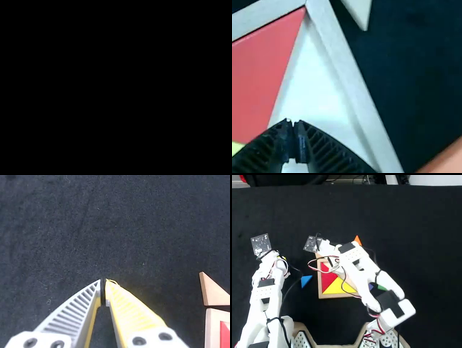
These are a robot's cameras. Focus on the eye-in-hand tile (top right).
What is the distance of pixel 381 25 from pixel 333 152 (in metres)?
0.068

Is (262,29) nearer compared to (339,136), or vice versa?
(262,29)

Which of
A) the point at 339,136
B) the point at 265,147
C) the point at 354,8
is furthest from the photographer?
the point at 339,136

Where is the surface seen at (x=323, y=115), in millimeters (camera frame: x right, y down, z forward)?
(-13, 15, 144)

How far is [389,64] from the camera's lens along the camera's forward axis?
0.479 ft

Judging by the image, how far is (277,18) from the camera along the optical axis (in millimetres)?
121

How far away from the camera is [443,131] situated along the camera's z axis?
165 mm

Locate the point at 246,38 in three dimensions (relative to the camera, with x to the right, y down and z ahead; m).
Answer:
(-0.045, -0.022, 0.121)

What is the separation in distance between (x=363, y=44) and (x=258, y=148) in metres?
0.072

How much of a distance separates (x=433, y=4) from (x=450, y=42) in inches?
0.87

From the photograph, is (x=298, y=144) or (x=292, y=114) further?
(x=292, y=114)

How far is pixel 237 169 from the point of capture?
0.093m

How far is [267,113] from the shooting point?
13.2 centimetres

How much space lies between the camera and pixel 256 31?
121 millimetres

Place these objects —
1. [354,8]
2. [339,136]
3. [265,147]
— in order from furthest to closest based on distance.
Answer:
[339,136]
[354,8]
[265,147]

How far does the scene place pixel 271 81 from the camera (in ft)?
0.422

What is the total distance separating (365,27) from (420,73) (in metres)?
0.040

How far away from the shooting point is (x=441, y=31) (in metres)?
0.148

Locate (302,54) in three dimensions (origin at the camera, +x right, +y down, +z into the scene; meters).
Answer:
(-0.021, -0.015, 0.133)

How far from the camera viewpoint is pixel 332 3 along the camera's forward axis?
13.0 centimetres

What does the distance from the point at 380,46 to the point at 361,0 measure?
0.083 ft

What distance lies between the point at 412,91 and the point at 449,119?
3.0 centimetres

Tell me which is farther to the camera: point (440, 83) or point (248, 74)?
point (440, 83)
